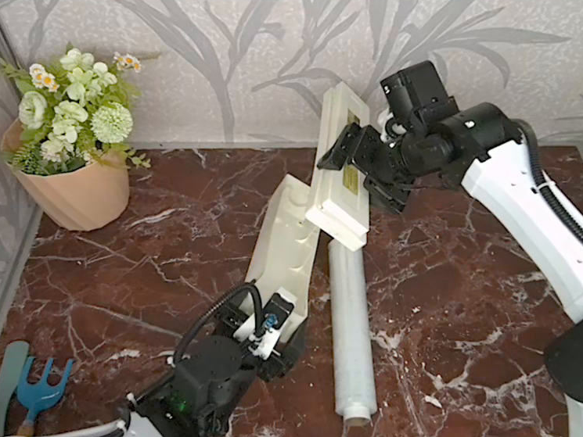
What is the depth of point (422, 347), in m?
0.945
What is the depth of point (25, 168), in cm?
96.0
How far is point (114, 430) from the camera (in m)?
0.569
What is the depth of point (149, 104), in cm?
119.1
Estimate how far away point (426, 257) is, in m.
1.057
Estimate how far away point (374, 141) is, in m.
0.753
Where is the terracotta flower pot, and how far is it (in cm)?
(93, 195), 97.0 cm
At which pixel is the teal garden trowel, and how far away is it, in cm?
(15, 358), 91.6 cm
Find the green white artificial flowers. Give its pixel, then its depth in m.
(77, 112), 0.883 m
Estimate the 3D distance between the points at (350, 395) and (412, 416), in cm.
10.5
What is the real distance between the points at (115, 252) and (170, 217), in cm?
12.2
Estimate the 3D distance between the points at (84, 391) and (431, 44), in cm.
85.4
